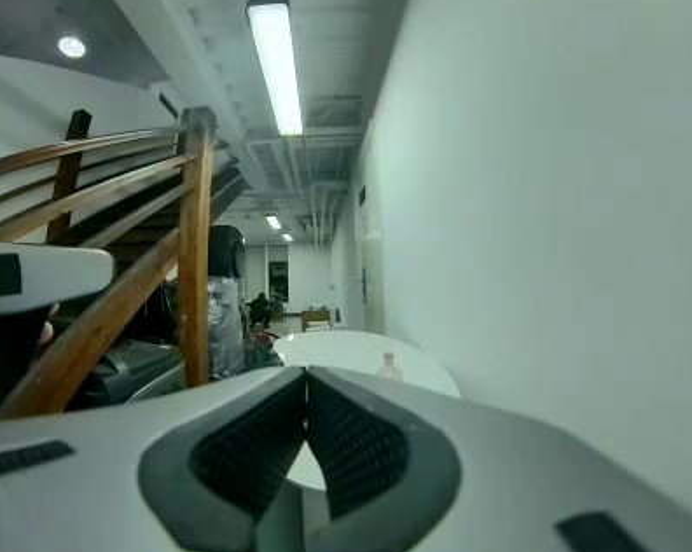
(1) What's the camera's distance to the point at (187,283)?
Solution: Around 134 cm
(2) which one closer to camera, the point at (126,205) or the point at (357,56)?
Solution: The point at (357,56)
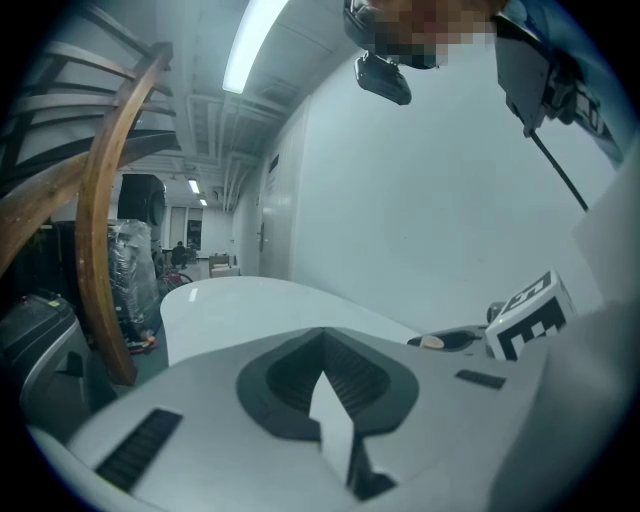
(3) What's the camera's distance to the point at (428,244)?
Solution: Around 34 cm
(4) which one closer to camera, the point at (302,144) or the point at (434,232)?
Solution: The point at (434,232)
